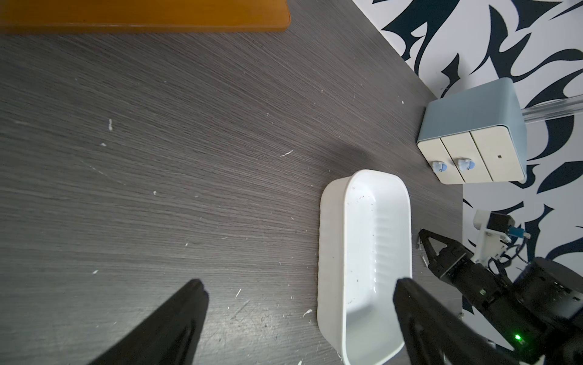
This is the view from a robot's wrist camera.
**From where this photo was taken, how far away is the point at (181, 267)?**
20.6 centimeters

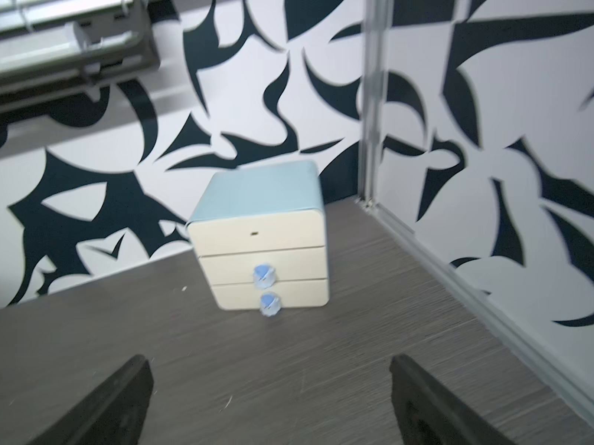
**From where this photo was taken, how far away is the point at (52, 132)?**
38.5 centimeters

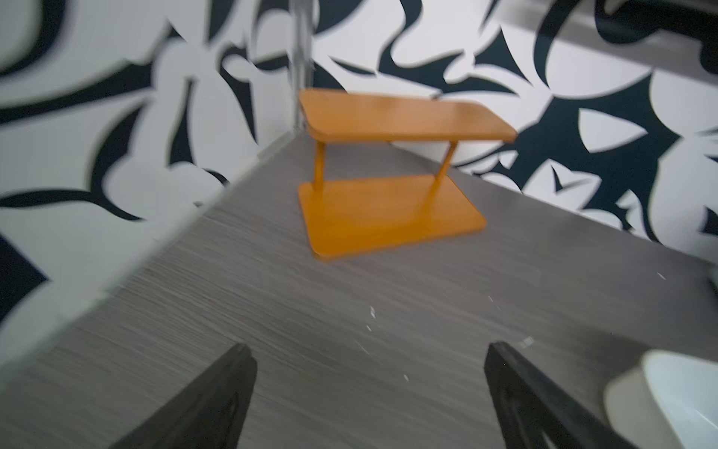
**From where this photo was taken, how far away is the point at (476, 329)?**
29.4 centimeters

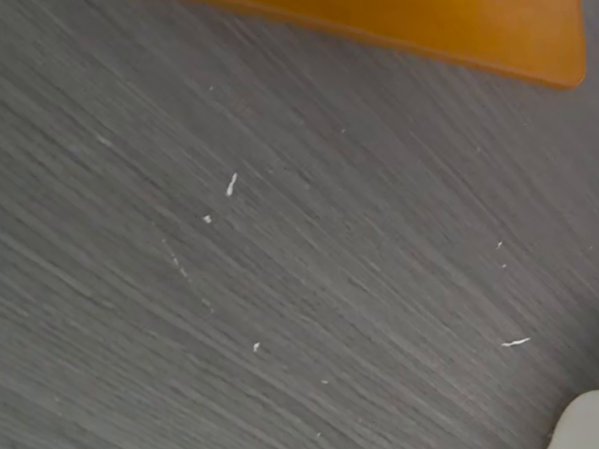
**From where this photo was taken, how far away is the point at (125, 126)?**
24.7 centimeters

